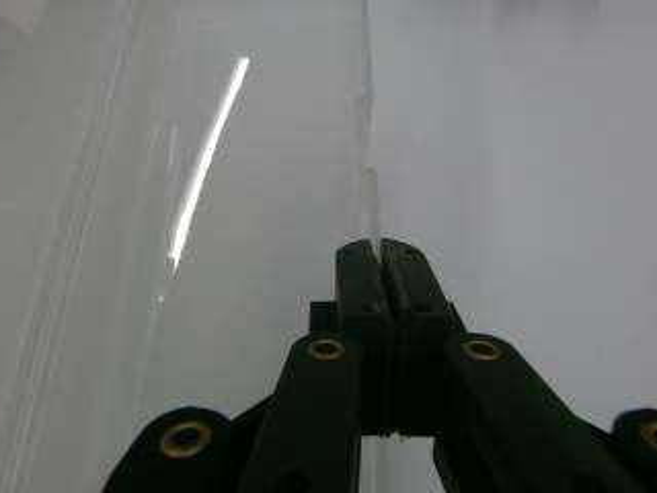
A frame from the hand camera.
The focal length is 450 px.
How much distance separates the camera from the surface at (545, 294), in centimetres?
approximately 17.6 centimetres
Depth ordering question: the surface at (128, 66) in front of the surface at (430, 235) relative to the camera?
no
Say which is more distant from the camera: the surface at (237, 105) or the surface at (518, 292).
the surface at (237, 105)
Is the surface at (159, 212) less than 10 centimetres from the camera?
no
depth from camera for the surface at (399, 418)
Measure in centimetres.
approximately 8.0 centimetres
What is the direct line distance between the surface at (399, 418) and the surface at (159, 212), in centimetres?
approximately 17.4 centimetres
